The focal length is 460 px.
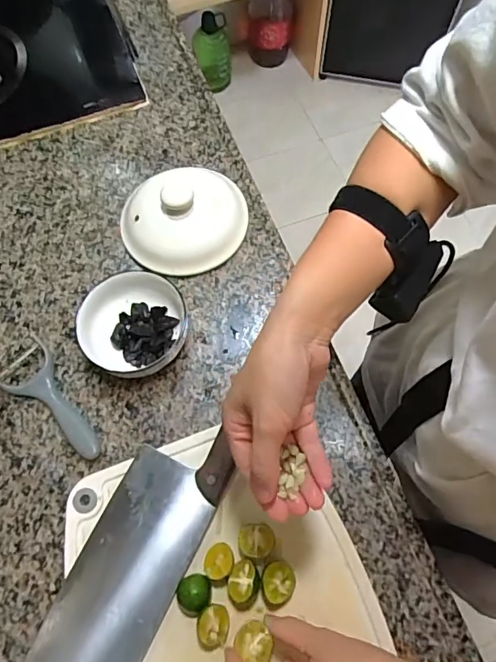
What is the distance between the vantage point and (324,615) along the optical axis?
42.3cm

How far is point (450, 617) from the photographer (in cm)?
42.3

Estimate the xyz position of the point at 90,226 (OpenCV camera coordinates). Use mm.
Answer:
(-202, -134, 583)

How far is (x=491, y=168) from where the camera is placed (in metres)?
0.314

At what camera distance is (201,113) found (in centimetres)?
65.0

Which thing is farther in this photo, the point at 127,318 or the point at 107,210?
the point at 107,210

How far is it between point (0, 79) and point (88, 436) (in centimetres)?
56.8

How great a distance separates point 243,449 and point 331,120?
5.584ft

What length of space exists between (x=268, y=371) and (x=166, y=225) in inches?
11.54

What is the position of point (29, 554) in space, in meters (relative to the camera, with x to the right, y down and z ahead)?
(-0.207, 0.210, 0.447)

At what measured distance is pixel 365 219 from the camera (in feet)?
1.052

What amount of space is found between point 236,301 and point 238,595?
28.9 cm

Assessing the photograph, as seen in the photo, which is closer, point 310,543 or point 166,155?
point 310,543

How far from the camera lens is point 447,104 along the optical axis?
11.48 inches

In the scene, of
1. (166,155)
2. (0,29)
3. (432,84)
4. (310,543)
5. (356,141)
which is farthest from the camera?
(356,141)

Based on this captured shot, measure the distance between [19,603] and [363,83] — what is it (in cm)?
192.8

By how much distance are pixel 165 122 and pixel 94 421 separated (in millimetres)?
425

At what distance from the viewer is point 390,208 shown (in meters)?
0.321

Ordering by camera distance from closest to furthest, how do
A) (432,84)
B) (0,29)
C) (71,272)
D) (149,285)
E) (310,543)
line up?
(432,84) < (310,543) < (149,285) < (71,272) < (0,29)

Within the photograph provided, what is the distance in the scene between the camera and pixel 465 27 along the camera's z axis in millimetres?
260

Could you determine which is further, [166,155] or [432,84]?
[166,155]

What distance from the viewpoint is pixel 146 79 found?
683 mm

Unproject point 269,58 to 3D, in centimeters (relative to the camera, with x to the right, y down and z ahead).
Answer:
(9.0, -114.0, 187.9)
